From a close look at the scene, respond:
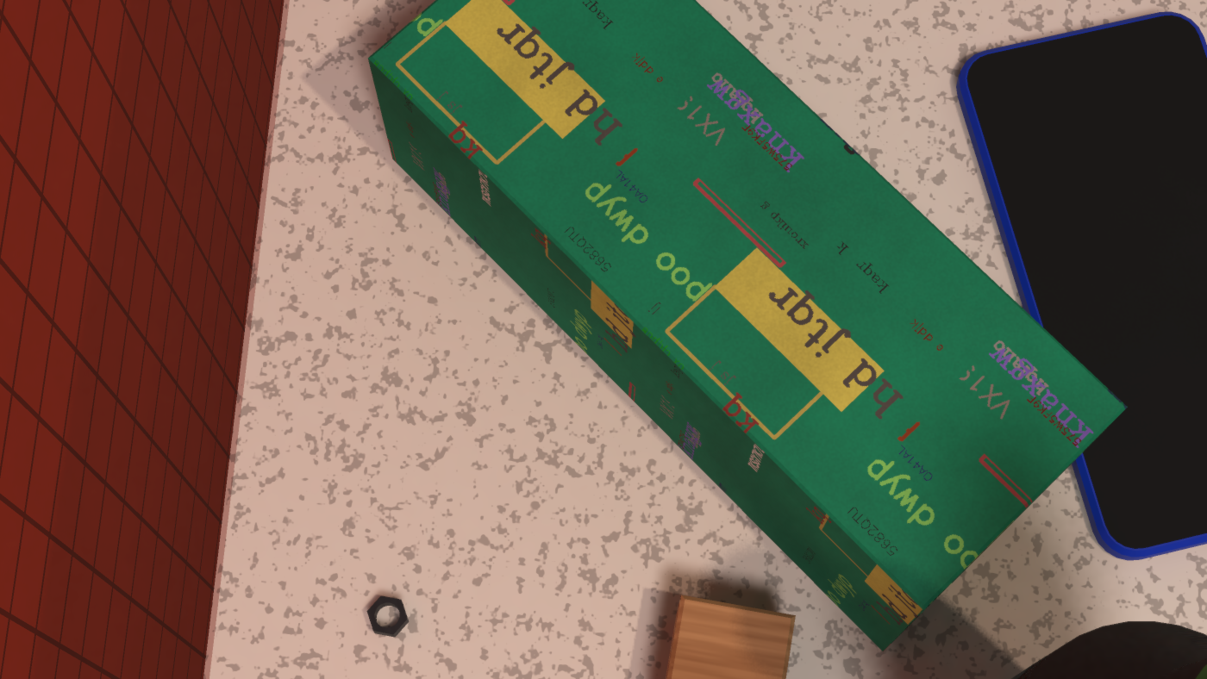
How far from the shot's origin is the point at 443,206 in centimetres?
58.8

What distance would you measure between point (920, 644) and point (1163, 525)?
0.240ft

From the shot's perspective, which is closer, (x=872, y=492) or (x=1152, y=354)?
(x=872, y=492)

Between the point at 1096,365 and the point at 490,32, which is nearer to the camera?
the point at 490,32

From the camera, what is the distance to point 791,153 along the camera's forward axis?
1.713 ft

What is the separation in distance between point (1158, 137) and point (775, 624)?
0.184 m

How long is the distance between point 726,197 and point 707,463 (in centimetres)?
8.0

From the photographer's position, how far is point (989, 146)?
591 mm

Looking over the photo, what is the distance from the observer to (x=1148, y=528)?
0.560m

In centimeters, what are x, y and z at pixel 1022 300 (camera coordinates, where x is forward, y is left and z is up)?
(58.4, -11.8, 1.1)

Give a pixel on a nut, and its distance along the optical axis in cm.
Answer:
(381, 604), 55.6 cm

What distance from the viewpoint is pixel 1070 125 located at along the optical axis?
0.593 metres

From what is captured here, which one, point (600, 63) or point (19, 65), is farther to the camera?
point (19, 65)

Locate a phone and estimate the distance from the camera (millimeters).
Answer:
(1112, 247), 583 millimeters

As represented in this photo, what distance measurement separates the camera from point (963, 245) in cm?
59.1

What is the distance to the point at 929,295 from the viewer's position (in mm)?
512

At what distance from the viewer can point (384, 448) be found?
0.573m

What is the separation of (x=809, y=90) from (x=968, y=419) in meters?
0.140

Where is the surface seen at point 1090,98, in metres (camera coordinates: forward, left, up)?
(0.595, -0.140, 0.069)
